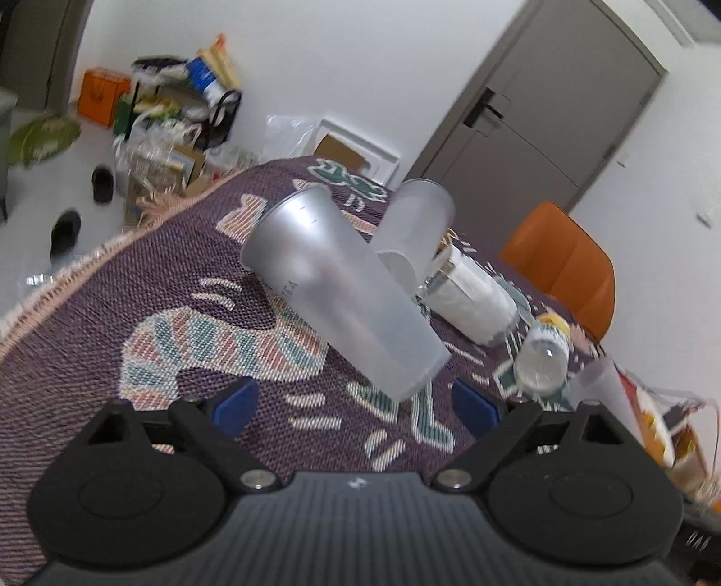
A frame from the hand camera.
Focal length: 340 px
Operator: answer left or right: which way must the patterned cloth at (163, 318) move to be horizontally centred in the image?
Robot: right
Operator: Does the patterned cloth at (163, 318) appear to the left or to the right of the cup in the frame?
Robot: left
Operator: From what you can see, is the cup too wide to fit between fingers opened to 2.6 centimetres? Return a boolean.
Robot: True
